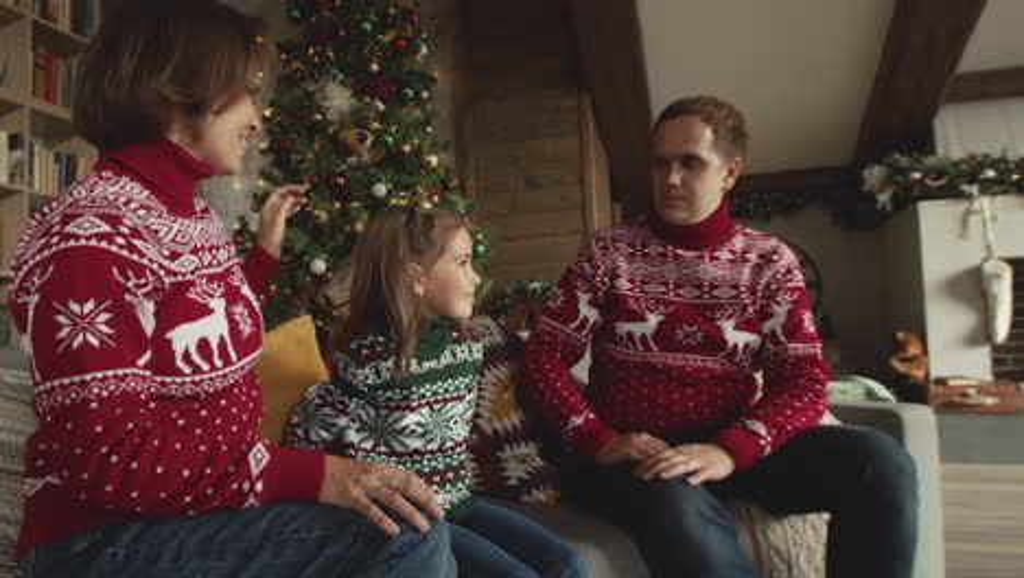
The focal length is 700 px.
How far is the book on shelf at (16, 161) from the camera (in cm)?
287.5
